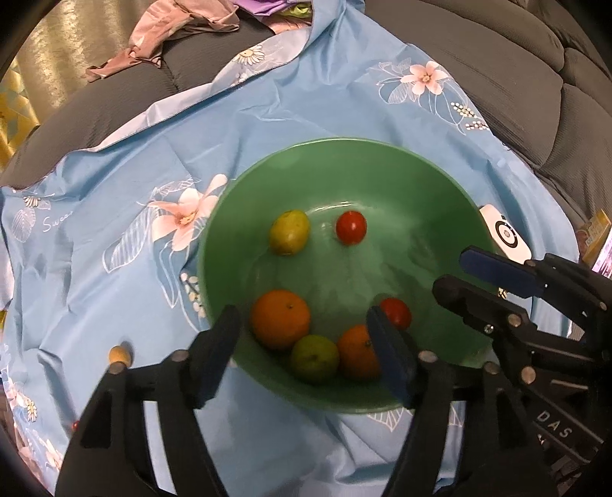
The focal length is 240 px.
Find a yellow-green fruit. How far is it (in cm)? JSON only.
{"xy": [289, 232], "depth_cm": 20.1}
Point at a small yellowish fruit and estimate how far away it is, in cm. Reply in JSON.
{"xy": [119, 354], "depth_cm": 15.4}
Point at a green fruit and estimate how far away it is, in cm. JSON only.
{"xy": [314, 358], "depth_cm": 13.3}
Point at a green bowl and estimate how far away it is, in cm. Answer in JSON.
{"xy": [344, 142], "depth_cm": 19.0}
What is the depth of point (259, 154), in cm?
30.1
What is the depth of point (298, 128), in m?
0.336
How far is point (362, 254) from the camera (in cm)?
21.5
